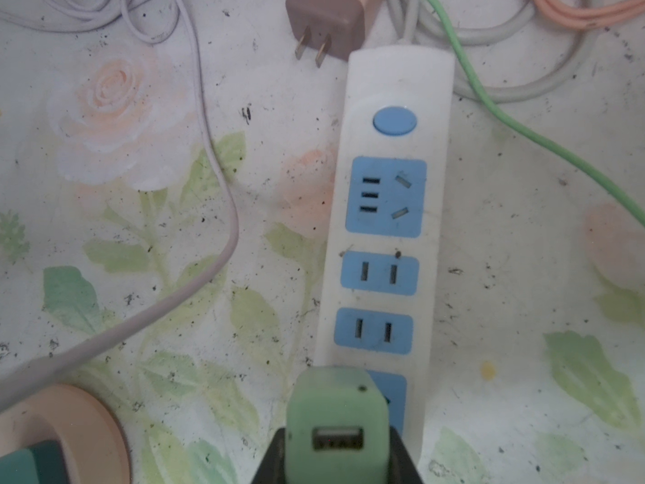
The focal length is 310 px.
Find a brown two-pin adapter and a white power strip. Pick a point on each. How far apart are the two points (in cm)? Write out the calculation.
Brown two-pin adapter: pixel (332, 8), depth ≈ 15.6 cm
White power strip: pixel (386, 215), depth ≈ 13.8 cm
Difference in the image plane ≈ 10.5 cm
Depth difference = 15.6 − 13.8 = 1.8 cm
Distance = √(difference in the image plane² + depth difference²) = √(10.5² + 1.8²) = 10.7 cm
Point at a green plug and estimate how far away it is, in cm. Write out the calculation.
Pixel: (337, 442)
Opposite edges: (285, 447), (389, 447)
Size in pixels = 389 − 285 = 104 px
Real size ≈ 2.5 cm
Distance from the camera = focal length × real size ÷ size in pixels = 310 × 2.5 ÷ 104 = 7.5 cm
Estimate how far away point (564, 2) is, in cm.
15.5
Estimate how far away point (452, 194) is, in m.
0.16
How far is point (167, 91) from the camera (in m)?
0.19
